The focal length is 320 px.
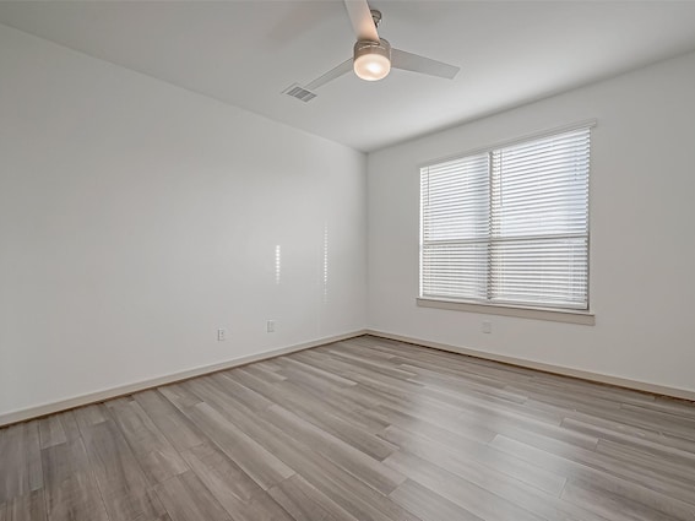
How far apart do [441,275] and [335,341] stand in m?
1.70

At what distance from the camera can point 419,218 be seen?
14.1 ft

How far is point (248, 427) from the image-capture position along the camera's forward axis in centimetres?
219

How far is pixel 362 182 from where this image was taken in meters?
4.89

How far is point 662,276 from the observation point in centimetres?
252

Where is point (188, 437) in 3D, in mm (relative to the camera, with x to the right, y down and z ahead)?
(-1005, 1121, 2090)

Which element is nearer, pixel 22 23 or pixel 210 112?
pixel 22 23

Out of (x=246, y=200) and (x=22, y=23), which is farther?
(x=246, y=200)

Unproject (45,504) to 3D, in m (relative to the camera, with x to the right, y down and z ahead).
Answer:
(-1.38, 1.12, 1.54)

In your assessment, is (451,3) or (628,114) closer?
(451,3)

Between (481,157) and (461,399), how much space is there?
8.72 ft

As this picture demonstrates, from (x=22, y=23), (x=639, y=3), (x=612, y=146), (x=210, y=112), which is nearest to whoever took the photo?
(x=639, y=3)

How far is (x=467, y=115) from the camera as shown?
141 inches

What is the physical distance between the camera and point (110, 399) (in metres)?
2.70

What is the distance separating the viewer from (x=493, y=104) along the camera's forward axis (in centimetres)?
329

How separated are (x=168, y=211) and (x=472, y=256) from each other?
10.7 feet

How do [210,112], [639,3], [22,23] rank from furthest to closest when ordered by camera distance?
[210,112], [22,23], [639,3]

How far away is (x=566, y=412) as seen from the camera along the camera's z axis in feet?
7.47

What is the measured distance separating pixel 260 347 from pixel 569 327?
3199 mm

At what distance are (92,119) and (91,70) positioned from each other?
384 millimetres

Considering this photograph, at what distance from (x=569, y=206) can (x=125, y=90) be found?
4.13 meters

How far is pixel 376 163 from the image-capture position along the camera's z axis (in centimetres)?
482

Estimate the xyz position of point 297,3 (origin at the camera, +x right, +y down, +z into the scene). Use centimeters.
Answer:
(-31, -162, 204)
